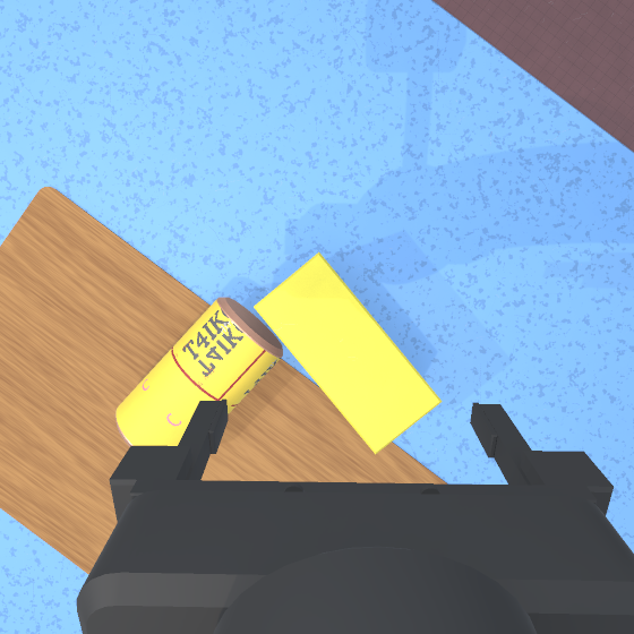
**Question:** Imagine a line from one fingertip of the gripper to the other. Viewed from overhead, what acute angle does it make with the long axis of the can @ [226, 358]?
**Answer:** 47 degrees

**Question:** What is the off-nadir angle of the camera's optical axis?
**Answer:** 3 degrees

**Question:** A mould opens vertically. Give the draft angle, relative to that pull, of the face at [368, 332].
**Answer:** 90 degrees

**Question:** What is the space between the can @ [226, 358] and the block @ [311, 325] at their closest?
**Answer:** 9mm

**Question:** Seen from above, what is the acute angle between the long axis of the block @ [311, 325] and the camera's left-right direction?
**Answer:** 50 degrees

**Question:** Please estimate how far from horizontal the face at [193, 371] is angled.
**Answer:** 10 degrees

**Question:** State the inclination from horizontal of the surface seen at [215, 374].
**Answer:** 13 degrees

